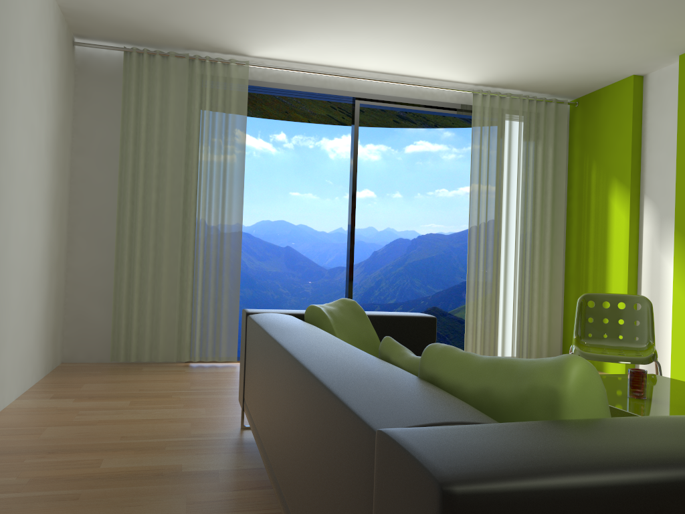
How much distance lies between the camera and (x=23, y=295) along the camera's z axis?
3628mm

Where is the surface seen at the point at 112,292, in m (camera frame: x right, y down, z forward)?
(-1.91, 0.29, 4.93)

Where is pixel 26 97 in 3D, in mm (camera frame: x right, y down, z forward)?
(-1868, -943, 3505)

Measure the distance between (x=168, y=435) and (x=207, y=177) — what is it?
2.63 meters

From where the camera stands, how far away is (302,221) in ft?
38.2

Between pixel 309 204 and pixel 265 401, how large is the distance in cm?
967

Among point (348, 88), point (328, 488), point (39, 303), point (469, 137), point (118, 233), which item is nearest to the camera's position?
point (328, 488)

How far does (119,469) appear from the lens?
243 cm

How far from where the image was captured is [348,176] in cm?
1179

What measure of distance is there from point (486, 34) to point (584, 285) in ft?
8.63

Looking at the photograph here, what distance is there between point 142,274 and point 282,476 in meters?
3.55

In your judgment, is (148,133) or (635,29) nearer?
(635,29)

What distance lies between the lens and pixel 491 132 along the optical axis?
5.70 metres

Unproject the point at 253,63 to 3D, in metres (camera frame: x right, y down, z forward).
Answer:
(-0.77, -1.66, 5.10)

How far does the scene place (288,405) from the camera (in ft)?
5.41

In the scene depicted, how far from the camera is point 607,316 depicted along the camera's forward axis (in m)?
3.89

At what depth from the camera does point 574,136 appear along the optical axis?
594cm

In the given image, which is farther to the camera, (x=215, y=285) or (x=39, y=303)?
(x=215, y=285)

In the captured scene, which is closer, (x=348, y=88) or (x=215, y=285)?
(x=215, y=285)

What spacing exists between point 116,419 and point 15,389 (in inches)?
32.7

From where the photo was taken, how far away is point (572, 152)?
5966mm

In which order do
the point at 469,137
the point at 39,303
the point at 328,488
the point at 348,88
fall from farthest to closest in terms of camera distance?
1. the point at 469,137
2. the point at 348,88
3. the point at 39,303
4. the point at 328,488

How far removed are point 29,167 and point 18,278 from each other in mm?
682
